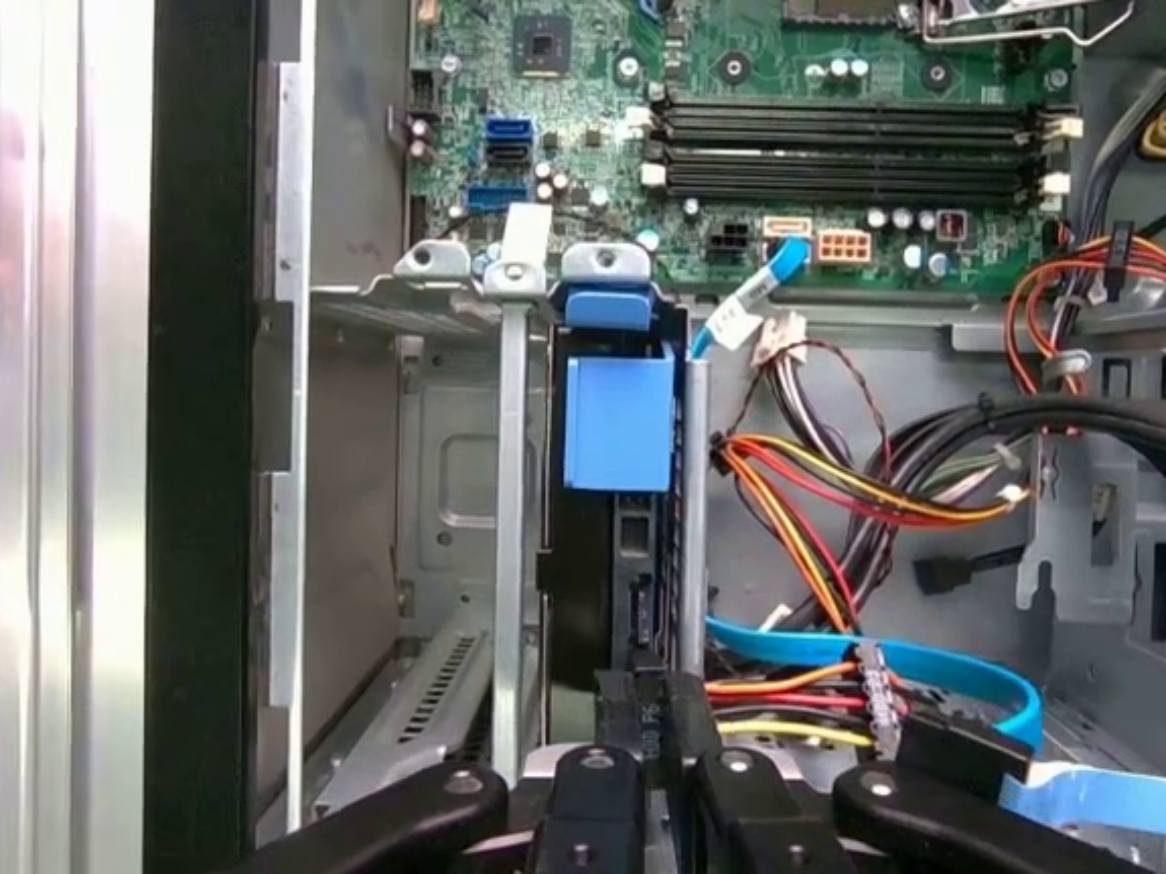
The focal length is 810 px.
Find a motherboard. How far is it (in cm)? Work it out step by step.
Pixel: (710, 78)
Edges: (411, 91), (1069, 100)
Apparent size = √((1069 − 411)² + (100 − 91)²) = 658 px
Real size ≈ 24.0 cm
Distance from the camera = focal length × real size ÷ apparent size = 810 × 24.0 ÷ 658 = 29.5 cm
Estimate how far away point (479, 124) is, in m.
0.294
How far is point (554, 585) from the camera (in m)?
0.162
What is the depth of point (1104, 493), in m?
0.253
